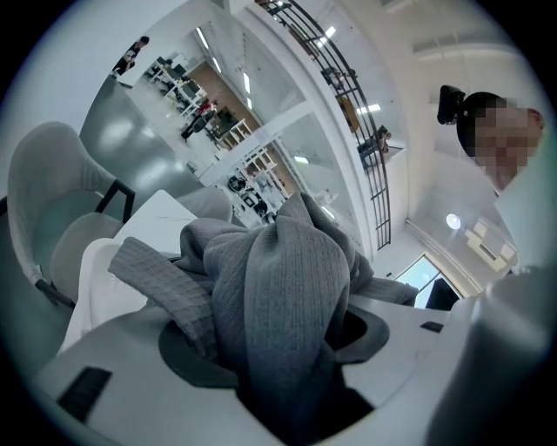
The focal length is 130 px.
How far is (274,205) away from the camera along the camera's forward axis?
299.0cm

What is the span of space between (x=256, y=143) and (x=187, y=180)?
1.381 meters

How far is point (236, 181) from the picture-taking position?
259.1 cm

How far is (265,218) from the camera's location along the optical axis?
3233 millimetres

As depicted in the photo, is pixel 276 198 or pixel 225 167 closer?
pixel 225 167

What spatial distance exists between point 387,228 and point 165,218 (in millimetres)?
6045

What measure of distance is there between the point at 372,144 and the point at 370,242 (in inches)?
124.98

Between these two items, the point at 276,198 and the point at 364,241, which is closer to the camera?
the point at 276,198

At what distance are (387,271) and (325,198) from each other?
414.8 centimetres

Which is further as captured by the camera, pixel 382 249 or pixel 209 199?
pixel 382 249

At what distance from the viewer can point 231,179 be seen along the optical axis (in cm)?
251.1

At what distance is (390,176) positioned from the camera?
10.517 feet

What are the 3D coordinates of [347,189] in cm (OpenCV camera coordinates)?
(168.6, -84.6, 288.1)

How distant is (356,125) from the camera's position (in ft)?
8.031

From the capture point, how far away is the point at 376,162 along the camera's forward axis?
283.2 centimetres

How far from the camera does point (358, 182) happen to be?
2.770 meters

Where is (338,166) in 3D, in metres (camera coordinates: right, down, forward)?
(1.341, -1.261, 2.576)

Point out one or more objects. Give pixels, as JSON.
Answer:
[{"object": "garment", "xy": [278, 287]}]
